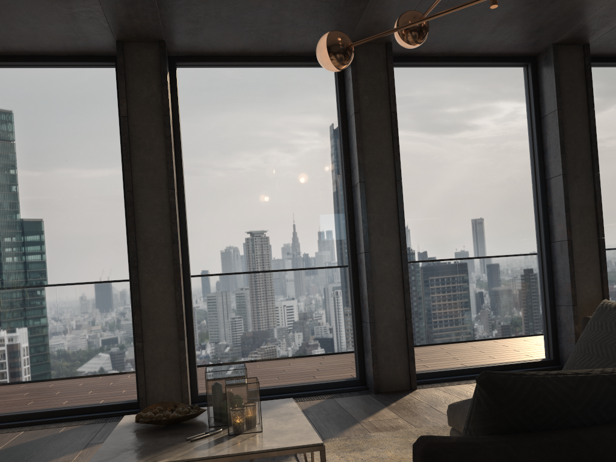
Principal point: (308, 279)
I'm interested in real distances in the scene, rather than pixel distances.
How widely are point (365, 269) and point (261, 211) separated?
104cm

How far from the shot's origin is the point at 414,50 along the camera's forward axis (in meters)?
4.80

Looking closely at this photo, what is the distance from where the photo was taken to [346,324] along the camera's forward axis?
4.78 m

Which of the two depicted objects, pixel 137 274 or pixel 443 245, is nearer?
pixel 137 274

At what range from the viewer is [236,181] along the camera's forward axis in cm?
465

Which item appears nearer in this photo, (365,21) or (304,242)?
(365,21)

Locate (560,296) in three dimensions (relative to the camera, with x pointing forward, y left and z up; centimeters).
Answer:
(498, -237, -16)

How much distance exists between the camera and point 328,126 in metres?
4.80

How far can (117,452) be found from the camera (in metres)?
2.20

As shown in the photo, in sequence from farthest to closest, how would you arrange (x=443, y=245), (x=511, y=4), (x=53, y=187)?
(x=443, y=245)
(x=53, y=187)
(x=511, y=4)

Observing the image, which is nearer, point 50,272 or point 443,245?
point 50,272

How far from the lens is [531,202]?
5.11 meters

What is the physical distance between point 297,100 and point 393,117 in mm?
877

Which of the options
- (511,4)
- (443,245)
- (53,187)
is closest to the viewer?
(511,4)

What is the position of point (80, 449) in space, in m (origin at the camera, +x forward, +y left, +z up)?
(3.44, 1.47, -1.10)

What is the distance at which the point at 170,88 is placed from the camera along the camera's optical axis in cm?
454

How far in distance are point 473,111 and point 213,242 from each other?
2.73 metres

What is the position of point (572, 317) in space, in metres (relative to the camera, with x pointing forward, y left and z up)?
(4.83, -2.41, -0.35)

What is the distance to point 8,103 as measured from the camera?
14.3 feet

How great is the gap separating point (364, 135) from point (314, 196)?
68 cm

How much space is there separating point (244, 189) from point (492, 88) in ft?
8.46

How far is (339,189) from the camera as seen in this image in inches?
189

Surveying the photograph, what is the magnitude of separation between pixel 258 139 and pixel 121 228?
4.63 ft
